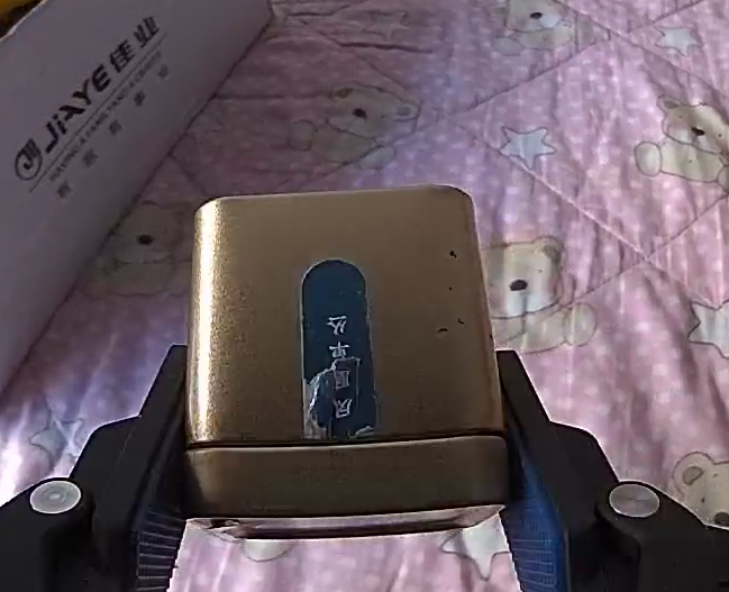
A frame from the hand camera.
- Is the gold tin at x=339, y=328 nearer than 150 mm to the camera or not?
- Yes.
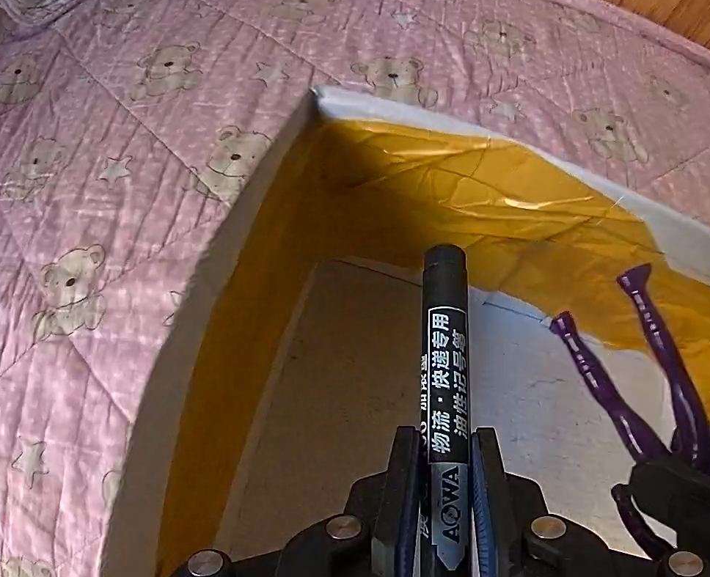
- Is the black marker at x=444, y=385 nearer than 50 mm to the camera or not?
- No.
